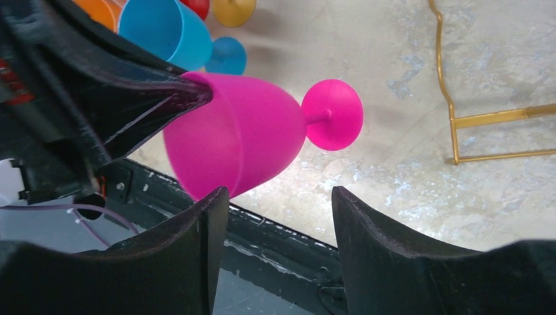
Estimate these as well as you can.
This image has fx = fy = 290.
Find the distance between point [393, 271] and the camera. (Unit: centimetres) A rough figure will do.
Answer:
7 centimetres.
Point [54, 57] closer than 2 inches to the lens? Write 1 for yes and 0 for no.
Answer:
0
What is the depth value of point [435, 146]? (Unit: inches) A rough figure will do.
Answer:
15 inches.
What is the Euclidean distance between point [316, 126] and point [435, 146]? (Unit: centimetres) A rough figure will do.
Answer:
18 centimetres.
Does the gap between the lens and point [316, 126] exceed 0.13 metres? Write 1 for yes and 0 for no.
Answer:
1
